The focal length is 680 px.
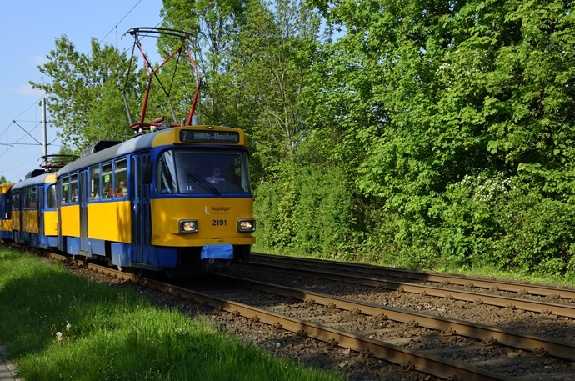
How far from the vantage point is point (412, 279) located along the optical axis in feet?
50.8

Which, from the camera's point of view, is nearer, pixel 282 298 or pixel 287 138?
pixel 282 298

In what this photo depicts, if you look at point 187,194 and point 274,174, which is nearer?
point 187,194

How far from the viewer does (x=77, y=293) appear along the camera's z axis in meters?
11.5

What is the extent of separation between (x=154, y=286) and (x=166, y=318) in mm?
6371

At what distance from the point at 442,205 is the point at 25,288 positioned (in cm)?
1089

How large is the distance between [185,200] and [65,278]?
3088 millimetres

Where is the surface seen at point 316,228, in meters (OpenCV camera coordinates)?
(1.05, 1.40, 24.76)

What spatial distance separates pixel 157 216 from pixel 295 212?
43.0 feet

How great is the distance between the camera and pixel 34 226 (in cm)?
2875

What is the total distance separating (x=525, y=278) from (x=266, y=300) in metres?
6.51

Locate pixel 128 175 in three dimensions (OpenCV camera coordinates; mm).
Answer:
(-3473, -329, 14925)

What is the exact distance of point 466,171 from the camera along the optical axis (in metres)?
19.1

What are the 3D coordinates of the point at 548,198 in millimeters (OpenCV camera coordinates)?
(6194, 178, 16052)

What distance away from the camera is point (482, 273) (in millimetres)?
16769

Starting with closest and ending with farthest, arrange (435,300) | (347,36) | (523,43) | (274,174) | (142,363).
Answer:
(142,363) → (435,300) → (523,43) → (347,36) → (274,174)

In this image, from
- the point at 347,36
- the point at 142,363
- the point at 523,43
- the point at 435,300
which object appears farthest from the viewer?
the point at 347,36

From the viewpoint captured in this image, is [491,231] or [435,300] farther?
[491,231]

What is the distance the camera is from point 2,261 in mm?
19632

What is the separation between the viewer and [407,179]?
19645 millimetres

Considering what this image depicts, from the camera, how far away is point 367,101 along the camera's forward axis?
69.6ft

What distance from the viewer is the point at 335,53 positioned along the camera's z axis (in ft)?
76.0

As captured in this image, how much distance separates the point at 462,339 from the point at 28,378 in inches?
197
